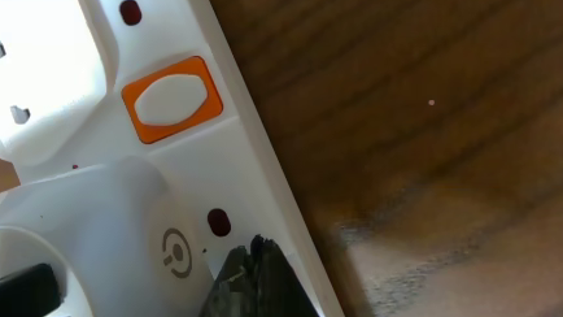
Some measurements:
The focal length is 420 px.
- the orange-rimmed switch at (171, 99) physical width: 21 millimetres
